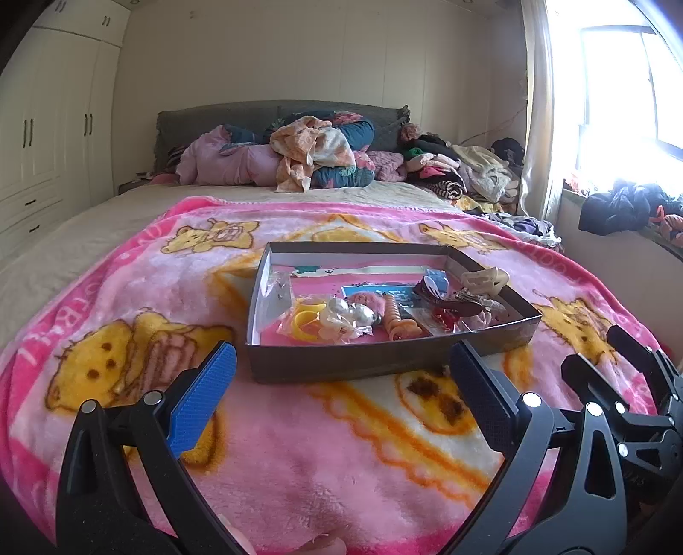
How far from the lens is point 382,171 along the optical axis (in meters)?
1.617

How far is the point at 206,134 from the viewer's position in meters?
1.610

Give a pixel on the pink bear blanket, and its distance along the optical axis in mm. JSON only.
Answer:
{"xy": [299, 448], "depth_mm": 143}

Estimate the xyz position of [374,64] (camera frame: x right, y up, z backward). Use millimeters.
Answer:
(297, 1845, -1798)

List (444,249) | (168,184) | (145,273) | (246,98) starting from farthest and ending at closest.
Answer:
(246,98)
(168,184)
(444,249)
(145,273)

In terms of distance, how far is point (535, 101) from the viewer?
1.208 metres

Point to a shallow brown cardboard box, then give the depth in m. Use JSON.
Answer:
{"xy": [363, 367], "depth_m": 0.196}

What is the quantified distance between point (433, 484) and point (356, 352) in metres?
0.113

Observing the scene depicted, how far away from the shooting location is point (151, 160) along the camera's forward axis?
1.864m

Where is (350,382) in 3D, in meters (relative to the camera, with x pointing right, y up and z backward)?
(0.008, -0.089, -0.200)

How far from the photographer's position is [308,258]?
389 mm

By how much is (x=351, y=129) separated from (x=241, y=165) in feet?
2.051

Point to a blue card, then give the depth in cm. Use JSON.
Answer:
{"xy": [407, 293], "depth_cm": 33.3}

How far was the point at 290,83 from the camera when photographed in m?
1.812

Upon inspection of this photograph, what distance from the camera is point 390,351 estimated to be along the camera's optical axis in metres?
0.192

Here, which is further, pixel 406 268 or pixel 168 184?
pixel 168 184

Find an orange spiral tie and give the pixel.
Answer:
(395,322)

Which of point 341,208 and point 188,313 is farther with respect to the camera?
point 341,208

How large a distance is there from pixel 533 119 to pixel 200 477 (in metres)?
2.258

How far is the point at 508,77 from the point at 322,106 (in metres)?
1.758

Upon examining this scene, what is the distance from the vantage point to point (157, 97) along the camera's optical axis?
1596 millimetres
